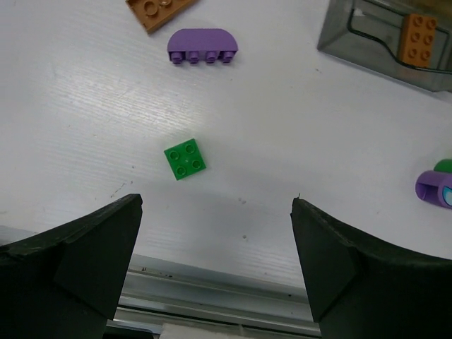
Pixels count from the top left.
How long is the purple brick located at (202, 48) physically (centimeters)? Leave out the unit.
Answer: 6.1
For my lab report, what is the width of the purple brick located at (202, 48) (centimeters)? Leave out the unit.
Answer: 3.1
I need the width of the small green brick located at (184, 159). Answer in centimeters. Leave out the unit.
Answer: 3.1
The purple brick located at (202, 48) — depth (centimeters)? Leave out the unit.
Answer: 24.4
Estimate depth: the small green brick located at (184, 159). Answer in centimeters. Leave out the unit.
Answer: 26.5
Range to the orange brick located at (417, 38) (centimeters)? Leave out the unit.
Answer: 29.1
